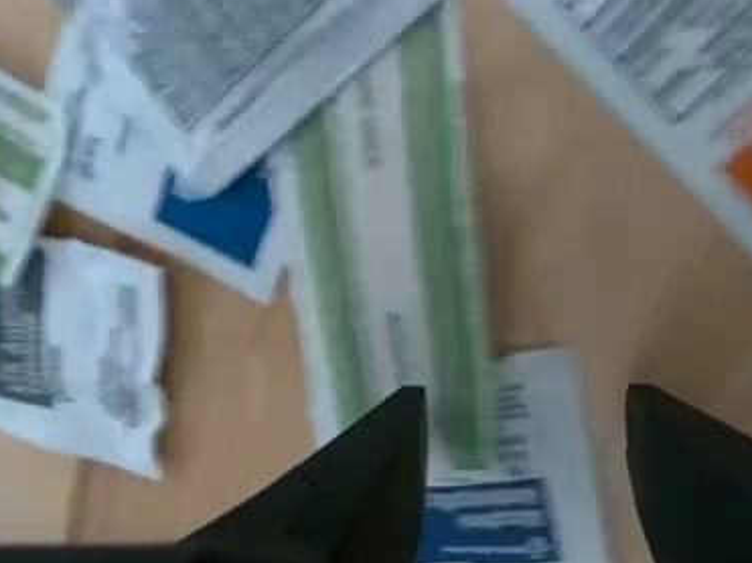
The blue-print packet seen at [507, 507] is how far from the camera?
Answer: about 11.8 centimeters
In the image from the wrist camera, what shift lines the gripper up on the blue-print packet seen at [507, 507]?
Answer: left by 0.4 centimeters, down by 1.9 centimeters
